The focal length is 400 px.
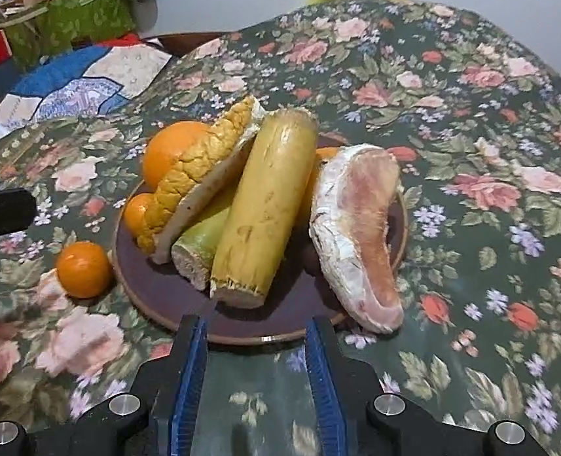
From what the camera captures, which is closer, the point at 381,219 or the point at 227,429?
the point at 227,429

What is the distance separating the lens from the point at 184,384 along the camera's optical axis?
0.275 feet

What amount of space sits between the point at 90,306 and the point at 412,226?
21.7 cm

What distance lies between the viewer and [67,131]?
0.411 meters

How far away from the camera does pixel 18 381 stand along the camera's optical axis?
0.187m

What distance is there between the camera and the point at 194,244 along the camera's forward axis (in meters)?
0.223

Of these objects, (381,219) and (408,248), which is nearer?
(381,219)

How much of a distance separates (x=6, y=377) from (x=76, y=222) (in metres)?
0.138

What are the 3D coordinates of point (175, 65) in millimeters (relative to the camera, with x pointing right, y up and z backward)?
(-185, 292, -669)

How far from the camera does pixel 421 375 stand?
187 millimetres

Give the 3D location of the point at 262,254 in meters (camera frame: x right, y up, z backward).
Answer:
(-0.009, -0.013, -0.203)

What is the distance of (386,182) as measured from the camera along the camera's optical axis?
0.723 ft

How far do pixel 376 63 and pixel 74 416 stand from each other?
0.507 meters

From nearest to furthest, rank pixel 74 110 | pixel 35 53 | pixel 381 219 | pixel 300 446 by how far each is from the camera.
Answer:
pixel 300 446 → pixel 381 219 → pixel 74 110 → pixel 35 53

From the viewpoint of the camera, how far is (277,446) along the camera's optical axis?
0.548 feet

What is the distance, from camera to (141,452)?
64 mm

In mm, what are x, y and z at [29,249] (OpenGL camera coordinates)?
(-190, -16, -266)

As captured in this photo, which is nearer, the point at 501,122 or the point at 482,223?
the point at 482,223

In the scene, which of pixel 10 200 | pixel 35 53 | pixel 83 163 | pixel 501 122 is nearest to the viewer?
pixel 10 200

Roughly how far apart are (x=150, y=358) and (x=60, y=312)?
0.256 ft

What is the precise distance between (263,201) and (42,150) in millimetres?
339

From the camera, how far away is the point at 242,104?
0.227 m
